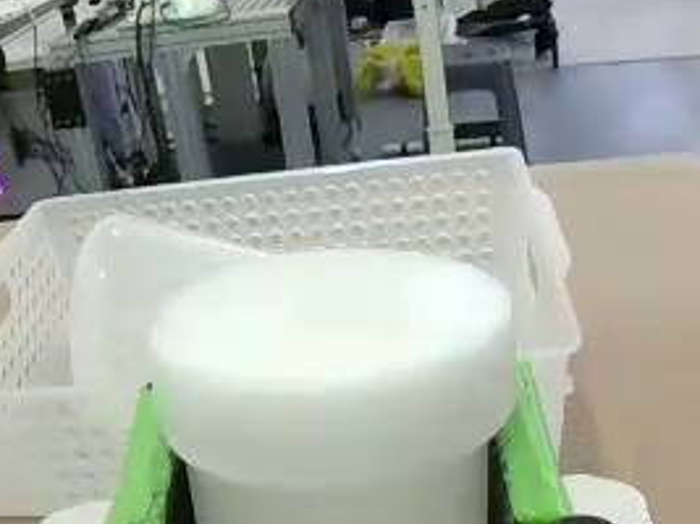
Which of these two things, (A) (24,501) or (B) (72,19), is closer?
(A) (24,501)

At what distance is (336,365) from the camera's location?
112 millimetres

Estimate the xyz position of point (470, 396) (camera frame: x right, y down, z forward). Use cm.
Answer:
(1.5, 1.7, 11.7)

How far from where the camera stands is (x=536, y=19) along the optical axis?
406.1 cm

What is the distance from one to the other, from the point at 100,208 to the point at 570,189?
31.3 cm

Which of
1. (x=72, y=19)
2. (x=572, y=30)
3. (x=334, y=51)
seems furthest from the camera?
(x=572, y=30)

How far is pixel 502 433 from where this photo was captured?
128 millimetres

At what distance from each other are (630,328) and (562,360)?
15.4cm

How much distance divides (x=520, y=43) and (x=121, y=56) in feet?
7.53

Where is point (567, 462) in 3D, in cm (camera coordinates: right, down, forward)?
(9.2, 8.5, 38.9)

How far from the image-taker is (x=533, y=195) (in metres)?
0.46

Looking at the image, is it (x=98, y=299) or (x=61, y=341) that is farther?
(x=61, y=341)

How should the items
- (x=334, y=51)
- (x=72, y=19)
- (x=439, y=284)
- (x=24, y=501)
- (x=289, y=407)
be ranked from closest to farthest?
(x=289, y=407)
(x=439, y=284)
(x=24, y=501)
(x=72, y=19)
(x=334, y=51)

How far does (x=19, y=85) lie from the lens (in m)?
2.74

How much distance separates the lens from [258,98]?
2.70m

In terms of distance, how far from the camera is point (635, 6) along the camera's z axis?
15.929 ft

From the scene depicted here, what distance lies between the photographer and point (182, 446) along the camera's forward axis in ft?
0.39

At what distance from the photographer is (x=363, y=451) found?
0.11 m

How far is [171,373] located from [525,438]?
0.158 ft

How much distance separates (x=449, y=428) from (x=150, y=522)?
3.8cm

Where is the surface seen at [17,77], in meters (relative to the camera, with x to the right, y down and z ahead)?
(-1.009, -0.555, 2.719)

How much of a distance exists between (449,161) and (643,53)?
384.2cm
